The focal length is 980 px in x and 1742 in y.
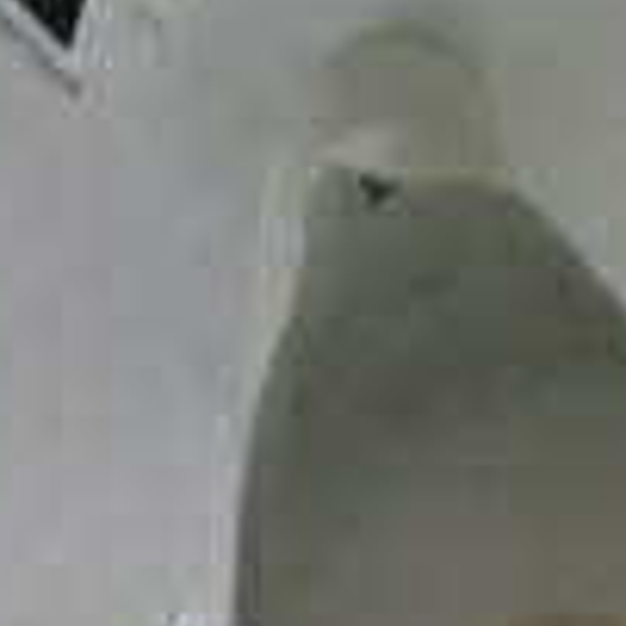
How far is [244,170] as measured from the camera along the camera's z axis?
0.513 feet

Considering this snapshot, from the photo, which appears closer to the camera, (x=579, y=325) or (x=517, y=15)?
(x=579, y=325)

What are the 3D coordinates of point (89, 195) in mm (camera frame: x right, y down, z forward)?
(-35, -10, 158)

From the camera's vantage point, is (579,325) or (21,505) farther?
(21,505)

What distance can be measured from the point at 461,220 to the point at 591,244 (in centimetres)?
8.0

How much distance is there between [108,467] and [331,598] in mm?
111

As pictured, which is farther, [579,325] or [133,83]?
[133,83]

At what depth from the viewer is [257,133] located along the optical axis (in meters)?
0.155

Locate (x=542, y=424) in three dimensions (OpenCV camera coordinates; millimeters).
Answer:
(14, 4, 59)

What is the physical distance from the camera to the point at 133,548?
17.1cm

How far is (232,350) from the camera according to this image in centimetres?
16.3

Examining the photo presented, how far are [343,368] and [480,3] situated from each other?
8.3 cm

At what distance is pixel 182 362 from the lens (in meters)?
0.164

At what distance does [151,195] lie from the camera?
0.517ft

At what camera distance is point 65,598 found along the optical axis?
173 millimetres

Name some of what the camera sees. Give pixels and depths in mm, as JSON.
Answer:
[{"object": "leg", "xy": [523, 567], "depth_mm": 61}]

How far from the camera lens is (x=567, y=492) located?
0.060m

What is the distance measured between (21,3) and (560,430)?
4.46 inches
